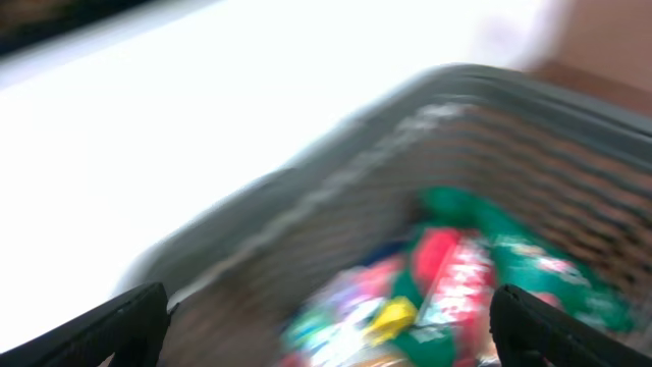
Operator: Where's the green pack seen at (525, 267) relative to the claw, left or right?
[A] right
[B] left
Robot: A
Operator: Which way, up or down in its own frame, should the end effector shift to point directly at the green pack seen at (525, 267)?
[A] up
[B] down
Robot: B
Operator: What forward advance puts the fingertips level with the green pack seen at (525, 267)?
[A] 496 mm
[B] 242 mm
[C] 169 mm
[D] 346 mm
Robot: C
